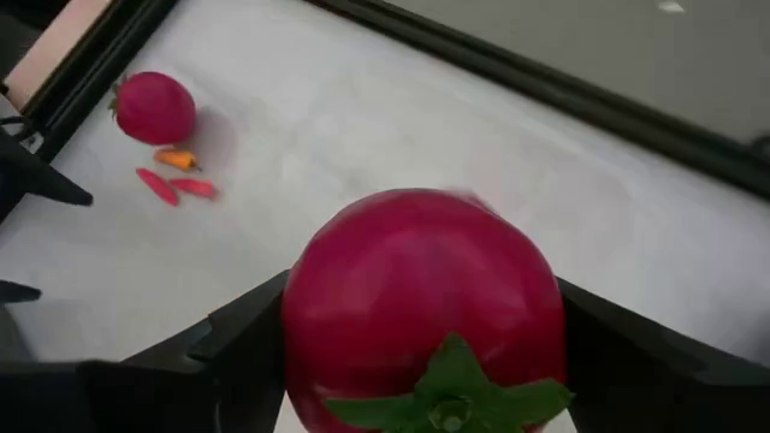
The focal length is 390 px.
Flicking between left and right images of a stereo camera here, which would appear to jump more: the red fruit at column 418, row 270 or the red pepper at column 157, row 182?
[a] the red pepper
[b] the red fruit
b
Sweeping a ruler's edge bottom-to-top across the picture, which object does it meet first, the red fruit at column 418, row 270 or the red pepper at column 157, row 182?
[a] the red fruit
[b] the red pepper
a
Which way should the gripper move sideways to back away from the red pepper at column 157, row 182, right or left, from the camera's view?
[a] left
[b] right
b
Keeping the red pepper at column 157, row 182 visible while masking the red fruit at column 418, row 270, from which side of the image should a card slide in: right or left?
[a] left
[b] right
b
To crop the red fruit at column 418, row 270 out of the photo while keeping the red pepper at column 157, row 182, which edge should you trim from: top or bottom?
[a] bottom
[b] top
a
